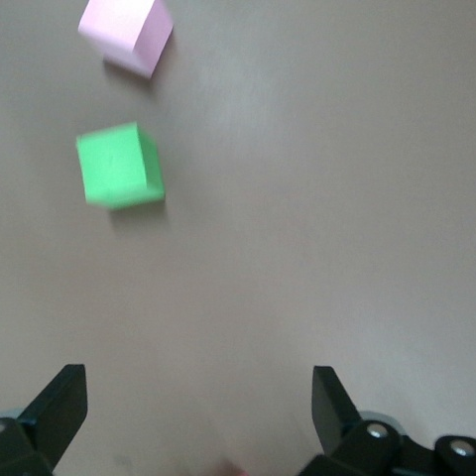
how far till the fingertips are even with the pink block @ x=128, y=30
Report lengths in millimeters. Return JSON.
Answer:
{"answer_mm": 220}
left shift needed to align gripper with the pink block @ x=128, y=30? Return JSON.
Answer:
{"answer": true}
